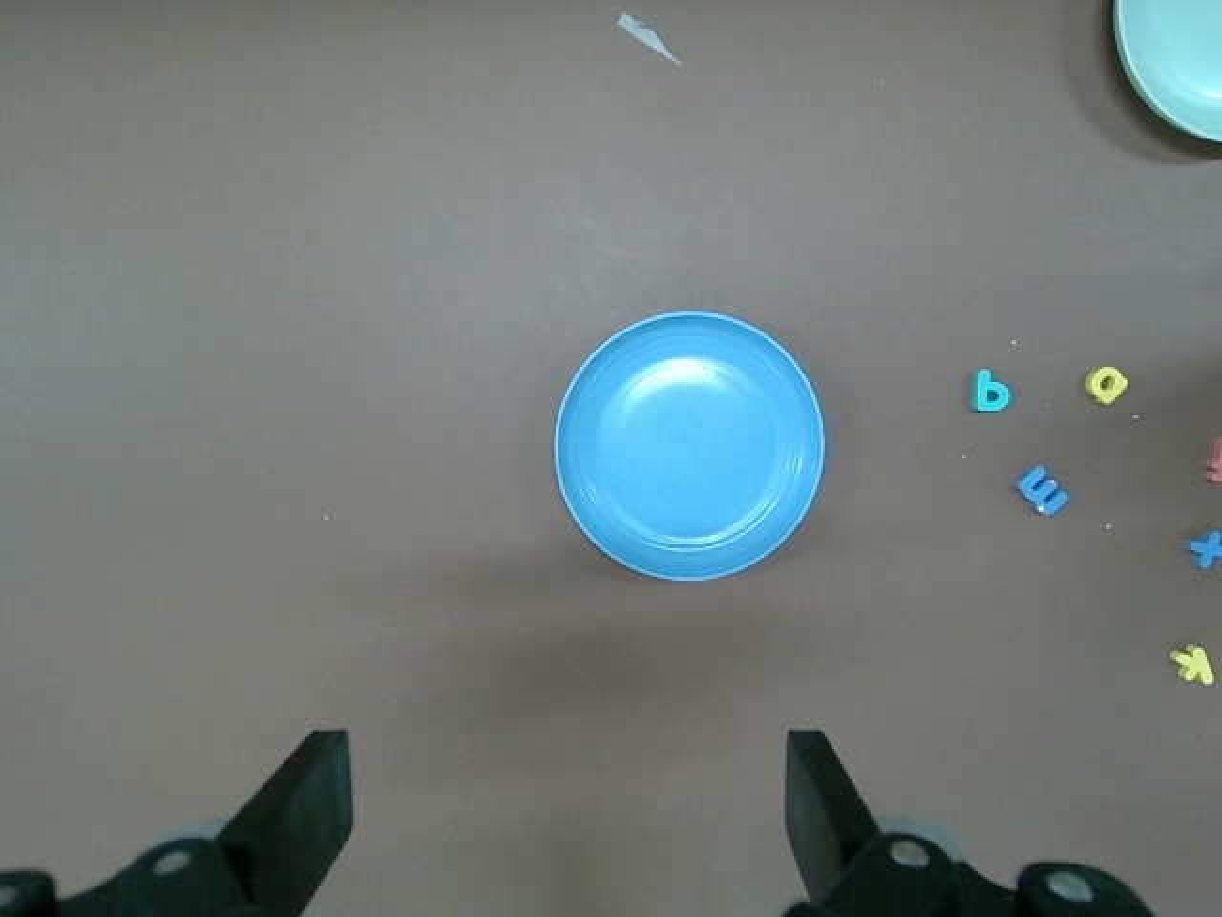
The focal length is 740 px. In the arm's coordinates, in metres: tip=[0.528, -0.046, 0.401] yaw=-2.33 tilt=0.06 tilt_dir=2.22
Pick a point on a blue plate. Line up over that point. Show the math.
Blue plate: at (690, 425)
Spot straight below the gripper: (608, 473)
Gap right in the picture ≈ 0.062 m
Gap up in the picture ≈ 0.034 m
Picture right, in the arm's axes = (cos(yaw), sin(yaw)) = (cos(-2.33), sin(-2.33)) = (-0.688, -0.725)
Picture up, in the arm's axes = (-sin(yaw), cos(yaw)) = (0.725, -0.688)
Move = gap right × picture right + gap up × picture up = 0.062 × (-0.688, -0.725) + 0.034 × (0.725, -0.688) = (-0.018, -0.068) m
New position = tip + move = (0.528, -0.046) + (-0.018, -0.068) = (0.510, -0.114) m
Distance to move = √((-0.018)² + (-0.068)²) = 0.070 m
Lined up to begin with (within 0.02 m)? 0.070 ≥ 0.02, so no
